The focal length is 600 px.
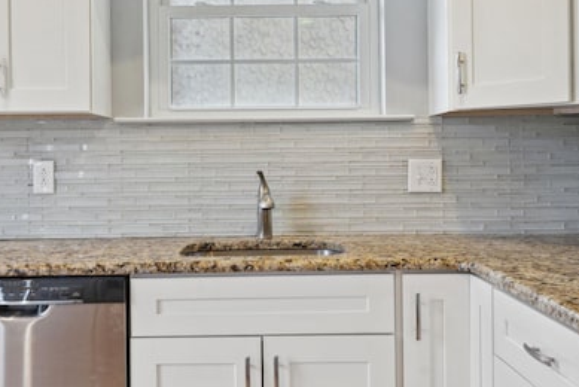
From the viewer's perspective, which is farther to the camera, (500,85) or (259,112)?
(259,112)

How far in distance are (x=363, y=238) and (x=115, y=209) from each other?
3.09 feet

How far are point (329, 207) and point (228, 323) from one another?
28.1 inches

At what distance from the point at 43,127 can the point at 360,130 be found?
120 centimetres

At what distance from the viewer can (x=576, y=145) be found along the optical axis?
7.63 ft

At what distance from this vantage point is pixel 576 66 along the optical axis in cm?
175

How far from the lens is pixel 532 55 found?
1.84 m

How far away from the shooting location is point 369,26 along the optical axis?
92.3 inches

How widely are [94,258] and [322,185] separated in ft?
2.95

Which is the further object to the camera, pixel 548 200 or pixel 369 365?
pixel 548 200

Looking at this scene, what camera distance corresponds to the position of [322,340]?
5.89 feet

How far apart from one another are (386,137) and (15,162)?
1.41 metres

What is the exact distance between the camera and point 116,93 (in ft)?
7.44

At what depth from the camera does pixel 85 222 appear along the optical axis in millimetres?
2281

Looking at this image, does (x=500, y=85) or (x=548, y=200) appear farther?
(x=548, y=200)

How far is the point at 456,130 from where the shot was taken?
232cm

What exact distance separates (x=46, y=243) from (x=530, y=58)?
174 cm

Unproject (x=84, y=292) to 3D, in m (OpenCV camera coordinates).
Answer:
(-0.59, 0.28, 1.73)

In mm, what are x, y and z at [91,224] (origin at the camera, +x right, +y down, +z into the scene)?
(-755, 115, 2284)

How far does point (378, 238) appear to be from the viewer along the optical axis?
2.23 meters

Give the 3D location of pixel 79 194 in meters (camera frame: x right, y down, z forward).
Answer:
(-0.80, 0.00, 2.27)
